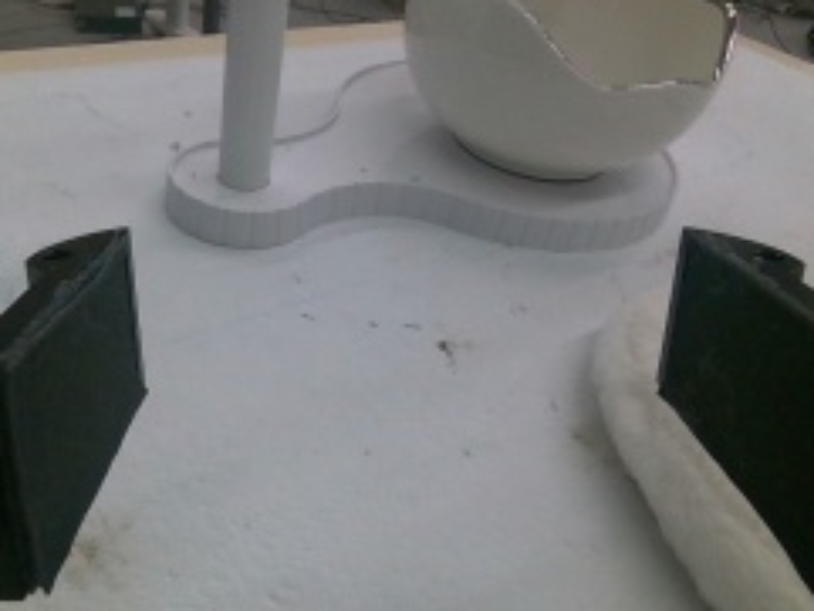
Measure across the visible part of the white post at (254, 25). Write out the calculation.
Real size ≈ 1.8 cm
Endpoints: (230, 24), (283, 28)
Apparent size = √((283 − 230)² + (28 − 24)²) = 53 px
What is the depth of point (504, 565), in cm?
18.2
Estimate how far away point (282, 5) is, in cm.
24.9
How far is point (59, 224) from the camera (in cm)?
26.8
